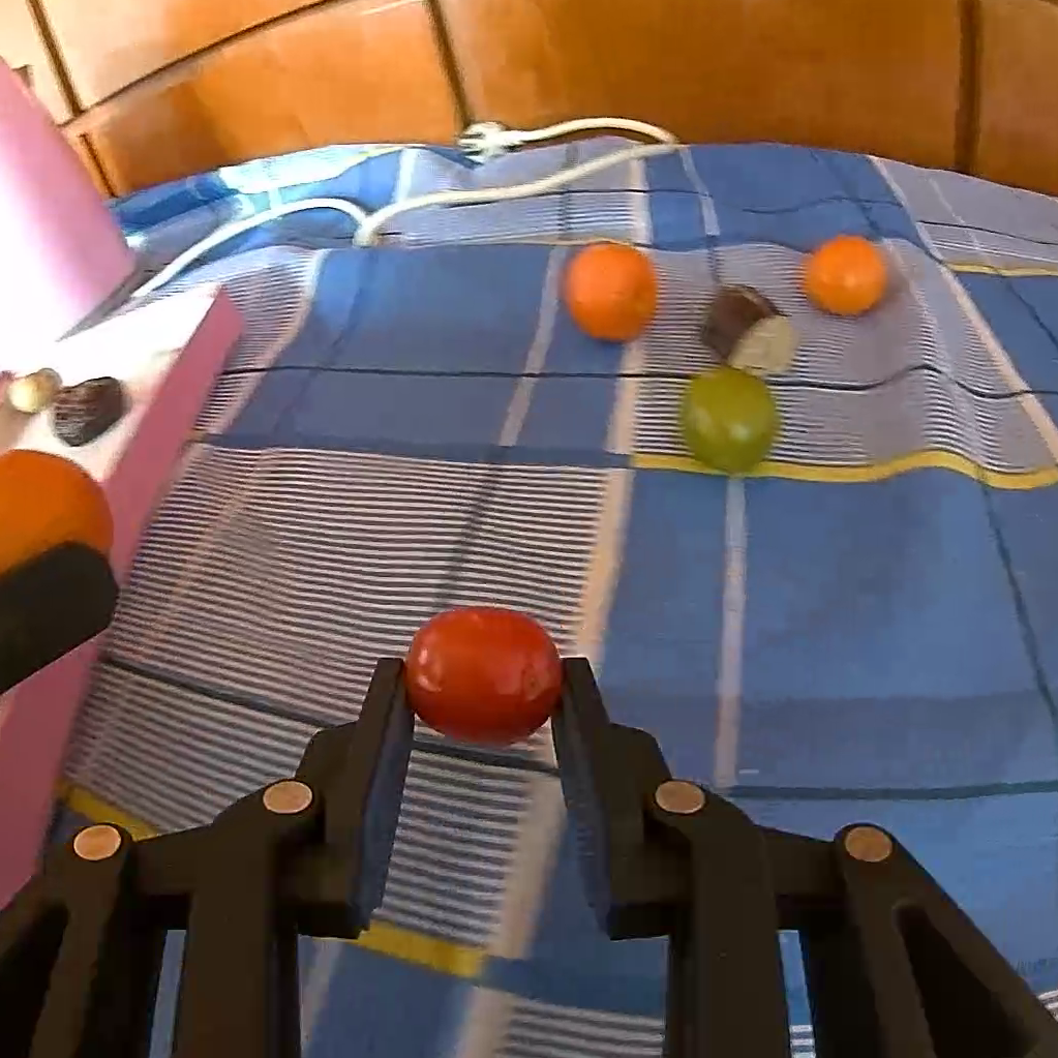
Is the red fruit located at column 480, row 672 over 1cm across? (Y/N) Y
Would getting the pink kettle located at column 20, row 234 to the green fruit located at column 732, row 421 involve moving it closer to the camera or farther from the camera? Closer
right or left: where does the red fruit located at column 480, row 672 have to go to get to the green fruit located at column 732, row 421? Right
